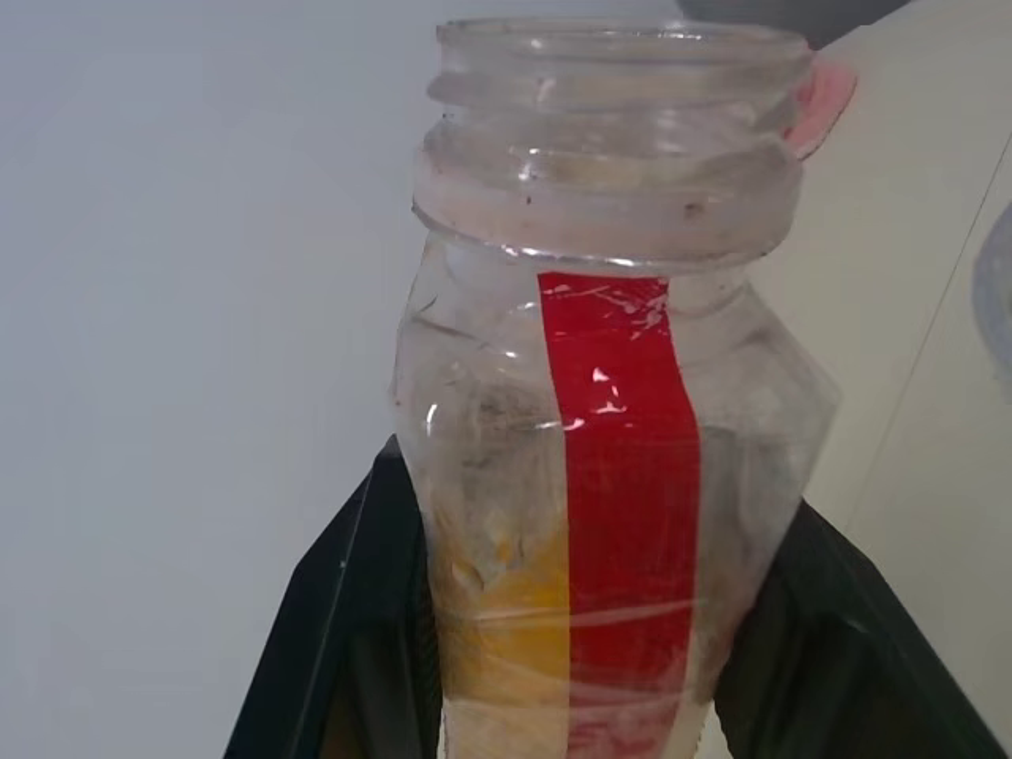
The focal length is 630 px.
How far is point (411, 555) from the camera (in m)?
0.064
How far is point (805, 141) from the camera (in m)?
0.506
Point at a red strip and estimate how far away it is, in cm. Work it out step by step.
Position in the image: (623, 399)
Edges: (568, 517), (697, 510)
Span in pixels = sqrt((697 - 568)^2 + (517 - 510)^2) = 129 px
Actual span ≈ 1.3 cm
Depth = focal length * actual span / span in pixels = 630 * 1.3 / 129 = 6.3 cm
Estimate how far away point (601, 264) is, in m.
0.066
